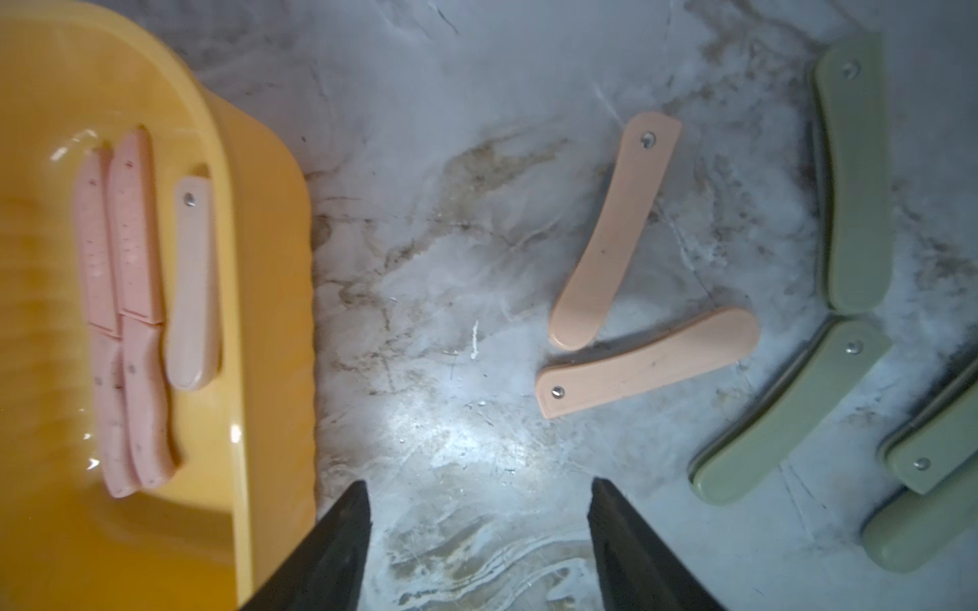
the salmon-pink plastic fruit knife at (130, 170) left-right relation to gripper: left
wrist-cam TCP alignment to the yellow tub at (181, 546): 167 millimetres left, 108 millimetres down
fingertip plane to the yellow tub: 49 millimetres
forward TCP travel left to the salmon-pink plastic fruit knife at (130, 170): 109 millimetres
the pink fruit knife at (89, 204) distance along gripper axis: 107 millimetres
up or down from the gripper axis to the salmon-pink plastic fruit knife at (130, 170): up
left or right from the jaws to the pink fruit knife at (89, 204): left
